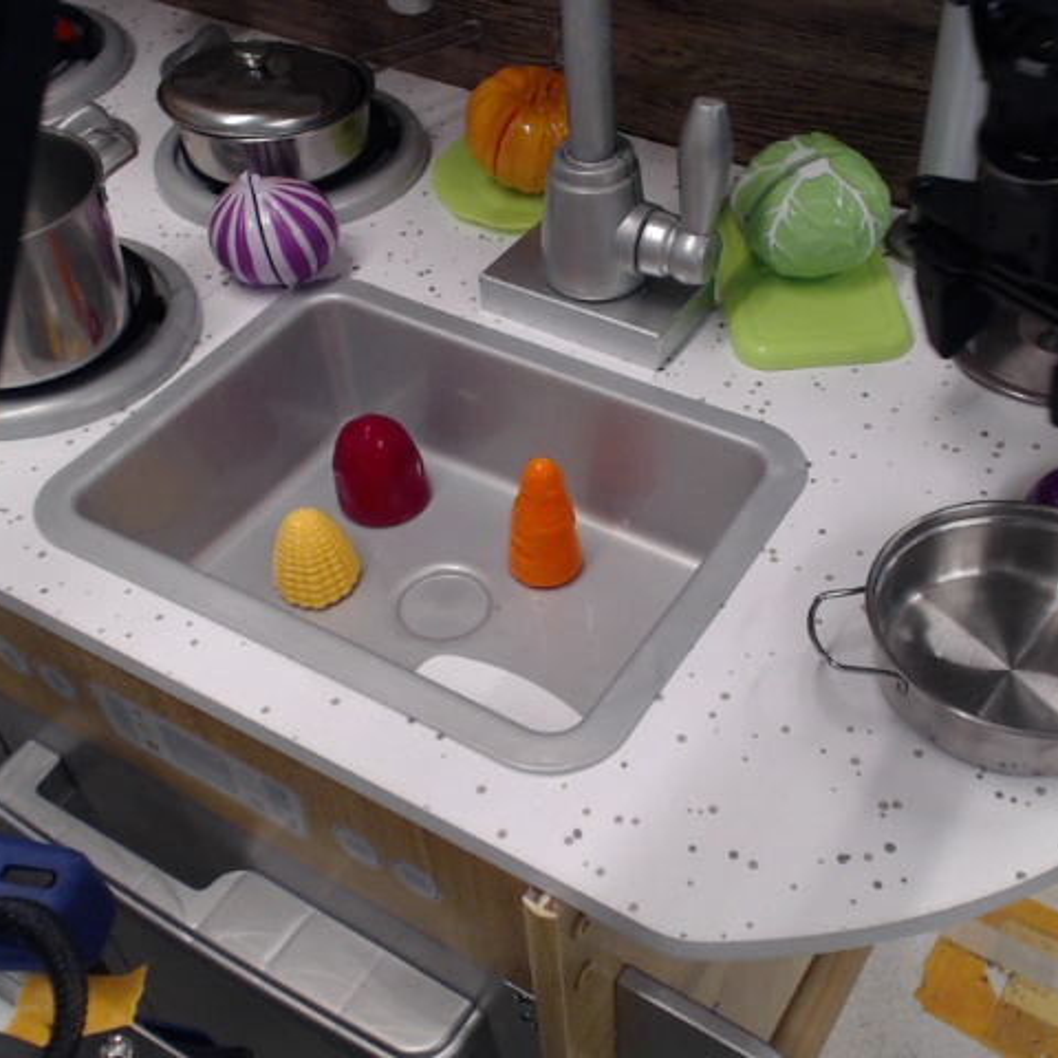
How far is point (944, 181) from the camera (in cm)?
47.0
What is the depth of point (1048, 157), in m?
0.401
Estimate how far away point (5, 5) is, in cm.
14.0
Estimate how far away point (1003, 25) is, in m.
0.399
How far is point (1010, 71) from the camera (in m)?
0.387
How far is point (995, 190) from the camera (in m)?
0.427
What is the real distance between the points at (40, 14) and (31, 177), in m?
0.018
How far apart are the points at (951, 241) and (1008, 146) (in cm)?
6.6
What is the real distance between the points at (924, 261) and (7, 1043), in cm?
36.9
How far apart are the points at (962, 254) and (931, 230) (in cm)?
1.4
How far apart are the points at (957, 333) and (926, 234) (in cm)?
4.6
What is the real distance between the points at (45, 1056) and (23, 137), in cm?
18.9
